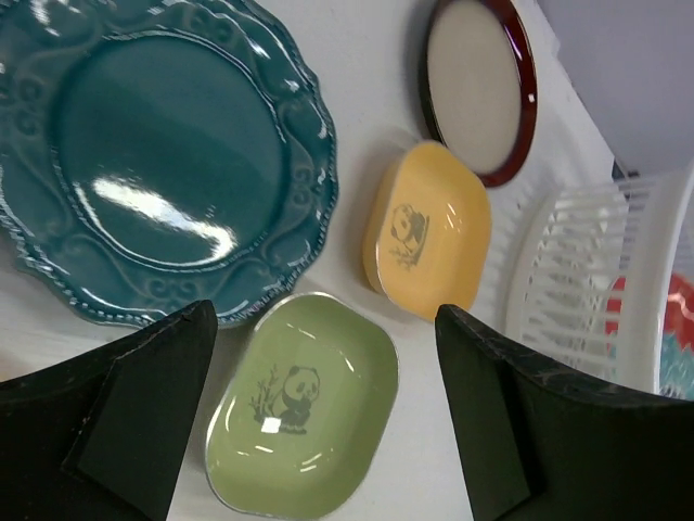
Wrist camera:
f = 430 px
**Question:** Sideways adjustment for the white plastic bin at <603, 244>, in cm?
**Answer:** 28.9 centimeters right

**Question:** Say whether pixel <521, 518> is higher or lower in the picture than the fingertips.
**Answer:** lower

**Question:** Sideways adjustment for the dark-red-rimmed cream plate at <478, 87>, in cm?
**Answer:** 15.0 centimeters right

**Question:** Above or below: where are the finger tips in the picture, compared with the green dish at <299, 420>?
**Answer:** above

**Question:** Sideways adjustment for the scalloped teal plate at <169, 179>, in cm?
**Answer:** 9.3 centimeters left

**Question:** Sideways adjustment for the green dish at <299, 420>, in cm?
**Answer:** 2.4 centimeters left

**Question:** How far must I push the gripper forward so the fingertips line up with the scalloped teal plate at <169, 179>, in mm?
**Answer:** 110 millimeters

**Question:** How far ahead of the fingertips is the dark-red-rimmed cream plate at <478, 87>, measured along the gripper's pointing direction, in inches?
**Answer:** 13.6 inches

